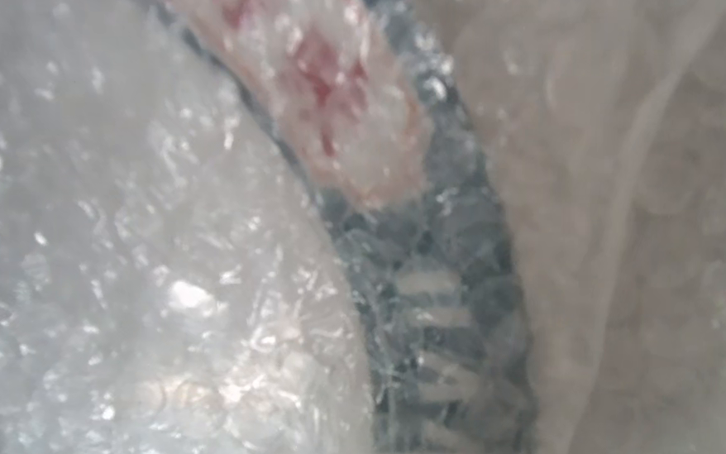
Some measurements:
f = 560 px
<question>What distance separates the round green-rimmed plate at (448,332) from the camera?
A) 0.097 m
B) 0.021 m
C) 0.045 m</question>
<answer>A) 0.097 m</answer>
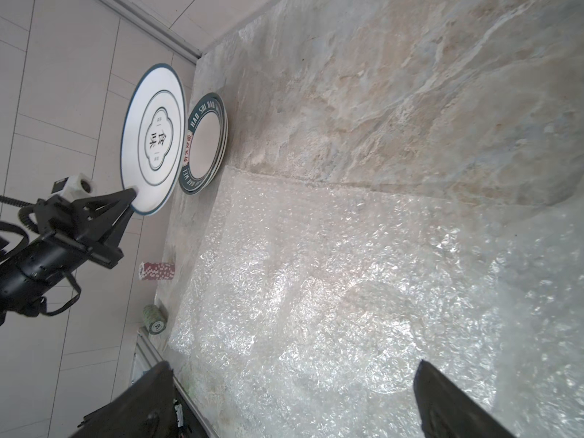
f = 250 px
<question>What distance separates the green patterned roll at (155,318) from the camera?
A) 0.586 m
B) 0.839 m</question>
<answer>A) 0.586 m</answer>
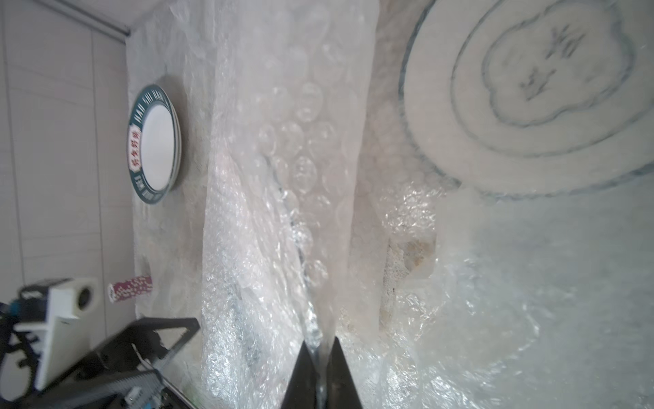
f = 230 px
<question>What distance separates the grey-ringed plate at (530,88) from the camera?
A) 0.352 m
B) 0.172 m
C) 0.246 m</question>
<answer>B) 0.172 m</answer>
